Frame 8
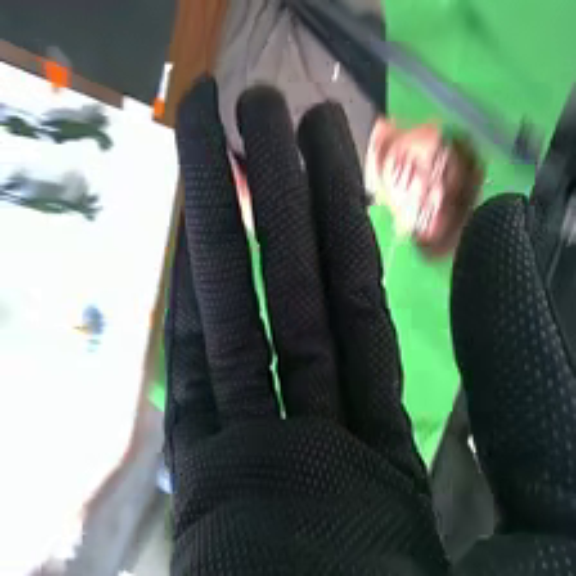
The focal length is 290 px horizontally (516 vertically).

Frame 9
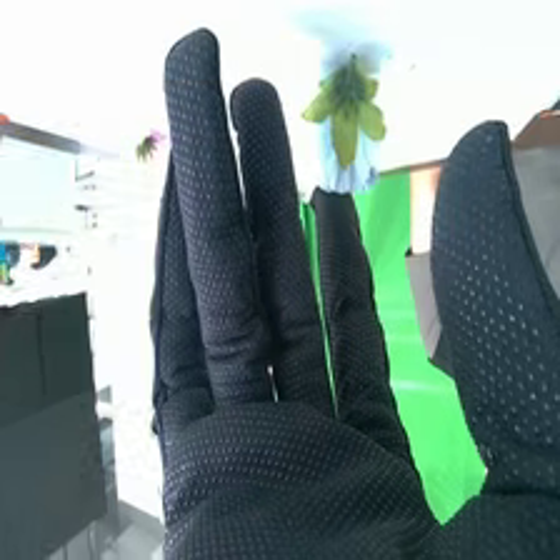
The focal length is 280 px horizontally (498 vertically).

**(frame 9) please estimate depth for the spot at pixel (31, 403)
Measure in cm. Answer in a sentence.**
The estimated depth of the spot at pixel (31, 403) from the camera is 67.5 cm.

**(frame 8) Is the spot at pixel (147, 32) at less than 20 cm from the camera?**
no

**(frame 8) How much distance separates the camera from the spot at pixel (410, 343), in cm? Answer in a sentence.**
The spot at pixel (410, 343) has a depth from the camera of 145.9 cm.

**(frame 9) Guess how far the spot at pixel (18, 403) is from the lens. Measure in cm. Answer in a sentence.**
The spot at pixel (18, 403) is at a depth of 65.8 cm.

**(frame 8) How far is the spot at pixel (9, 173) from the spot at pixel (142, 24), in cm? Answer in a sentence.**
Between the spot at pixel (9, 173) and the spot at pixel (142, 24), the distance is 14.4 cm.

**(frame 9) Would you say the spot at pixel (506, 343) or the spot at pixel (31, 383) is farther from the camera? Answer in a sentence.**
Depth comparison of the spot at pixel (506, 343) and the spot at pixel (31, 383): the farther is the spot at pixel (31, 383).

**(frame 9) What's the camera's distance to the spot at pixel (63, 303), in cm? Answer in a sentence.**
The distance between the lens and the spot at pixel (63, 303) is 73.8 cm.

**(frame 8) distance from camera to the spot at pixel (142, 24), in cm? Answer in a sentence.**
From the lens, the spot at pixel (142, 24) is about 28.6 cm away.

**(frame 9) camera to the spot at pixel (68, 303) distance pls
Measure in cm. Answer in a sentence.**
The z-distance from the camera to the spot at pixel (68, 303) is 74.7 cm.

